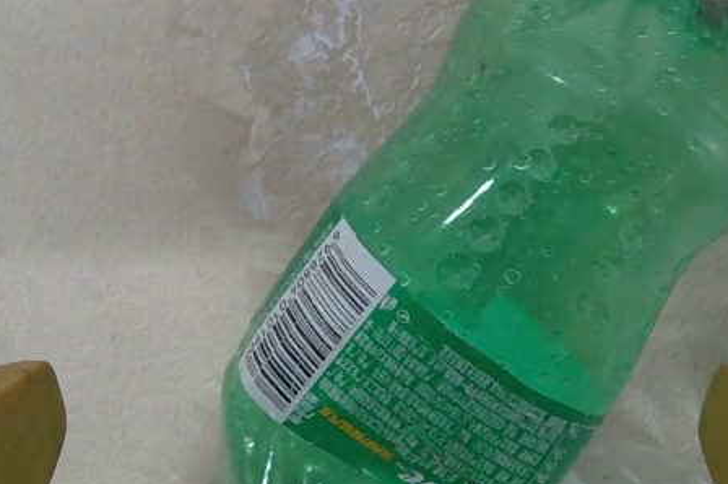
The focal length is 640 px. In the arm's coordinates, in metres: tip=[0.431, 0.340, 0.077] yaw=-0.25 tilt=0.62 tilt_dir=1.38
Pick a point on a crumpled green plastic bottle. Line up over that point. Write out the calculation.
Crumpled green plastic bottle: at (545, 265)
Spot straight below the gripper: (383, 391)
Gap right in the picture ≈ 0.024 m
Gap up in the picture ≈ 0.019 m
Picture right, in the arm's axes = (cos(yaw), sin(yaw)) = (cos(-0.25), sin(-0.25)) = (0.969, -0.247)
Picture up, in the arm's axes = (-sin(yaw), cos(yaw)) = (0.247, 0.969)
Move = gap right × picture right + gap up × picture up = 0.024 × (0.969, -0.247) + 0.019 × (0.247, 0.969) = (0.028, 0.012) m
Goal = tip + move = (0.431, 0.340) + (0.028, 0.012) = (0.459, 0.352) m
Distance to move = √(0.028² + 0.012²) = 0.030 m
Already lined up (within 0.02 m)? 0.030 ≥ 0.02, so no
